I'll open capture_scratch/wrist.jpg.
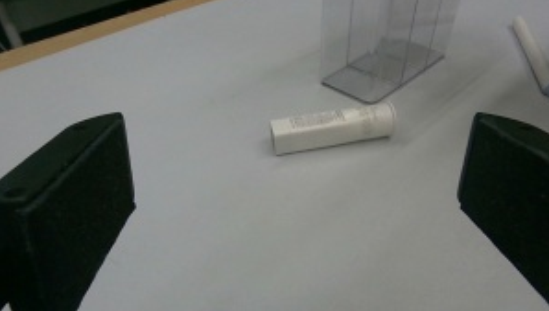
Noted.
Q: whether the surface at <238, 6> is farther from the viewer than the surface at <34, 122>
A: yes
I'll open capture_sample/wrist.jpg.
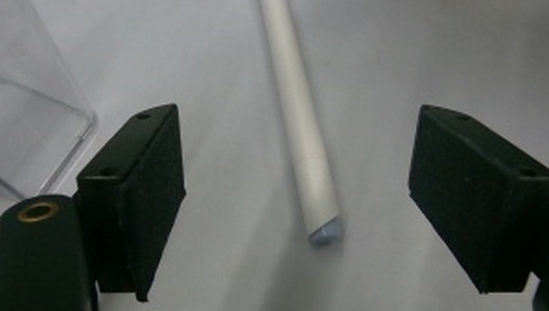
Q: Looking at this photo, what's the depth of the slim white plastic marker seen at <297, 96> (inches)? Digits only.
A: 6.2
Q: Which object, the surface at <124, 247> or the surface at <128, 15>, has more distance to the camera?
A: surface at <128, 15>
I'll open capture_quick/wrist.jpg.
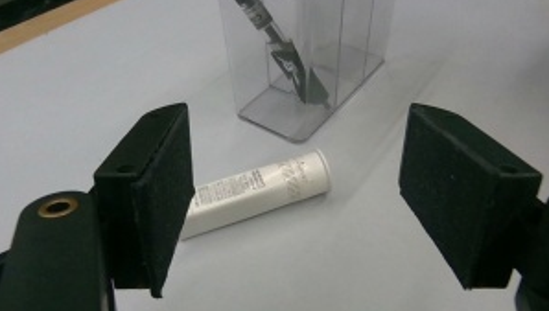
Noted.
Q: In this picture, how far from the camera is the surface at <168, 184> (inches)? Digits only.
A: 3.4
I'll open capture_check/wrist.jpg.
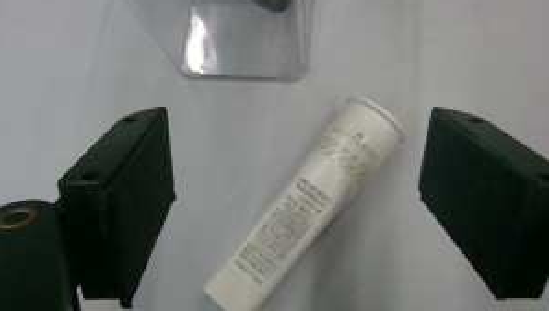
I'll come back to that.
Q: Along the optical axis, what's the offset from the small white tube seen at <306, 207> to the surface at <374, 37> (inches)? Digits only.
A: 1.5
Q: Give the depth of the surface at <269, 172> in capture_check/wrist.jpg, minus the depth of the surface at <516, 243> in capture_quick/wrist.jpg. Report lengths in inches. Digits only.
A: 3.5
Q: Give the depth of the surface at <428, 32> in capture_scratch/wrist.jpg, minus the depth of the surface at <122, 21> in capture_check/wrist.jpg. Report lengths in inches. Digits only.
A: 5.7
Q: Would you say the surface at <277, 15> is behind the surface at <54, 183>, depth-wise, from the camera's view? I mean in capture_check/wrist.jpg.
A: no
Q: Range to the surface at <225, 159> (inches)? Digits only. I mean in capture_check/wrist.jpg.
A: 6.8
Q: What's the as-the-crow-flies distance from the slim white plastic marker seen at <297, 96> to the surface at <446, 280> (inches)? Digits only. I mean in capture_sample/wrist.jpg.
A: 3.4
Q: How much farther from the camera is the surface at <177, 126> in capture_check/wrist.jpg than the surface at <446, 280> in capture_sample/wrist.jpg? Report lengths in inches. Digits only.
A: 1.6
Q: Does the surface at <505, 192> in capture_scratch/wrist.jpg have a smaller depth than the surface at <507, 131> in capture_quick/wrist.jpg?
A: yes
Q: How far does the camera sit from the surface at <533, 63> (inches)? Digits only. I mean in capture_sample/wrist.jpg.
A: 7.4
